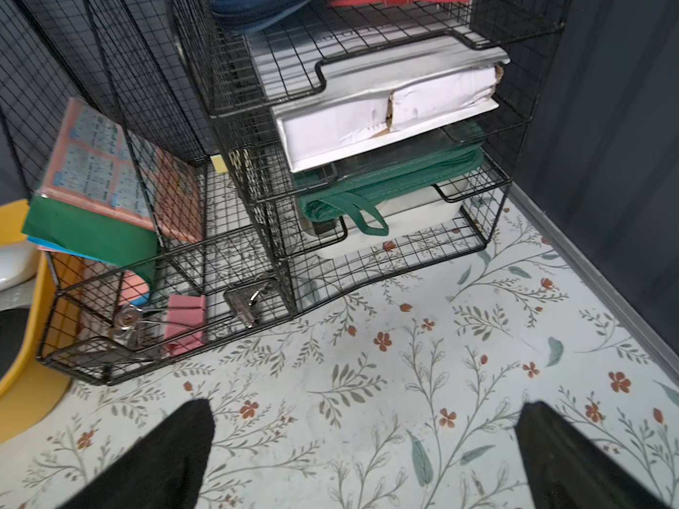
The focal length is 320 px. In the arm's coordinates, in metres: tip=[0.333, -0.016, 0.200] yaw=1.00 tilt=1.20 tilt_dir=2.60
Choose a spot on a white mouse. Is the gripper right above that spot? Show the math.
White mouse: at (1, 267)
Where the gripper would land: (390, 497)
Gap right in the image ≈ -0.377 m
Gap up in the image ≈ 0.162 m
Image right, in the arm's axes = (cos(yaw), sin(yaw)) = (cos(1.00), sin(1.00)) = (0.540, 0.841)
Image up, in the arm's axes = (-sin(yaw), cos(yaw)) = (-0.841, 0.540)
Move = gap right × image right + gap up × image up = -0.377 × (0.540, 0.841) + 0.162 × (-0.841, 0.540) = (-0.340, -0.230) m
Target = tip + move = (0.333, -0.016) + (-0.340, -0.230) = (-0.007, -0.246) m
Distance to move = √((-0.340)² + (-0.230)²) = 0.410 m
Lined up (within 0.02 m)? 0.410 ≥ 0.02, so no
